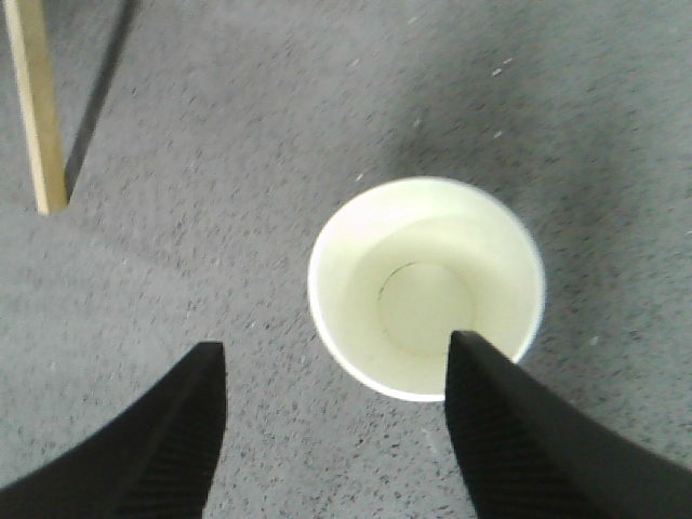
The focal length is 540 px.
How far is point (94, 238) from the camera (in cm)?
38.2
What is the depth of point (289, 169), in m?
0.37
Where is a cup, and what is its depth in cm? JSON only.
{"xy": [424, 258], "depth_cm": 31.7}
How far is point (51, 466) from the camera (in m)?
0.07
